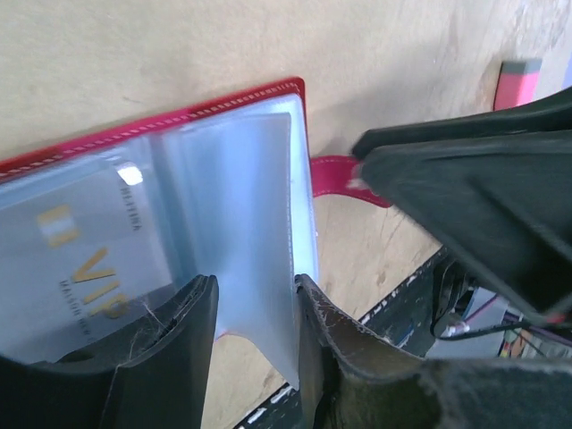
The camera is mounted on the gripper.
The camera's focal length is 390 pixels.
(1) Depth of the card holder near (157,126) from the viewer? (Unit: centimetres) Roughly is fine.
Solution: 13 centimetres
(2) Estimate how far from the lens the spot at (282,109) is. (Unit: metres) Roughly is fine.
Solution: 0.16 metres
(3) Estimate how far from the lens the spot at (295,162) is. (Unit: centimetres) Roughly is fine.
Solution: 17 centimetres
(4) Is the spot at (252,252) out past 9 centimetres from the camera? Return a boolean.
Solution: true
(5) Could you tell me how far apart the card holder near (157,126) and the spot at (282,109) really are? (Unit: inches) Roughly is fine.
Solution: 2 inches
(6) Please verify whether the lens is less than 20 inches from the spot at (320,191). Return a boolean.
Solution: true
